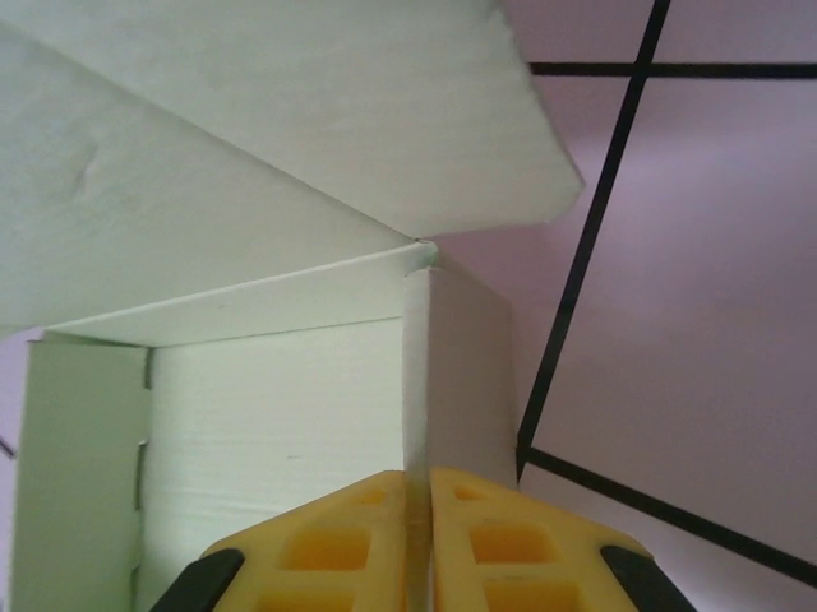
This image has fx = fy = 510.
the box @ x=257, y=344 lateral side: Left
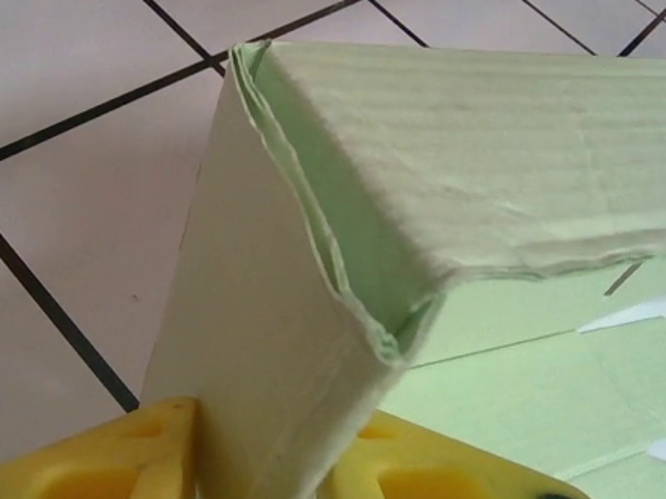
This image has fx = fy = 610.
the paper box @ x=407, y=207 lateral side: Right
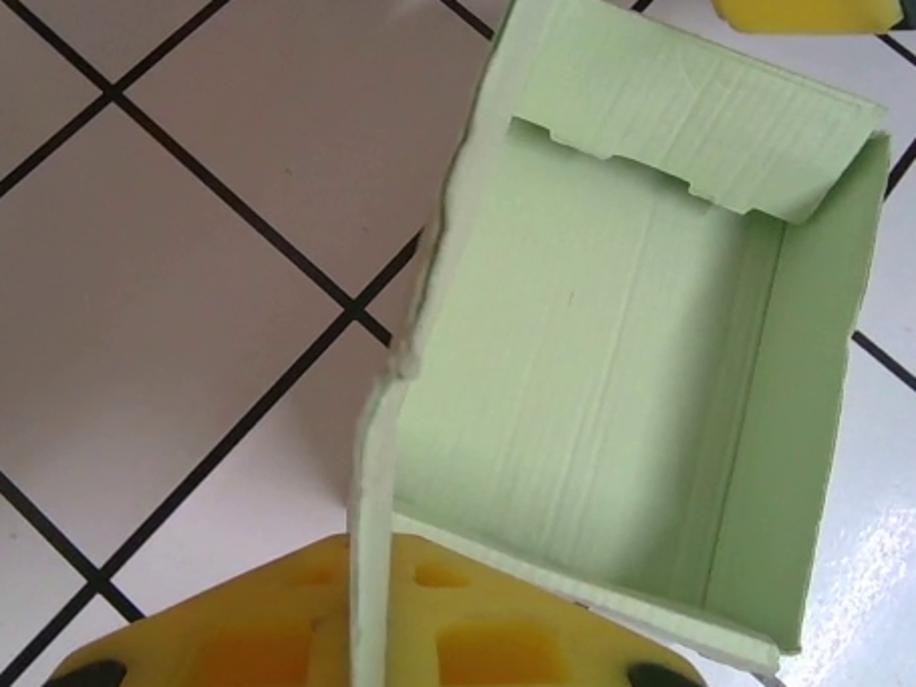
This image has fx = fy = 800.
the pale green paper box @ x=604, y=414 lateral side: Right
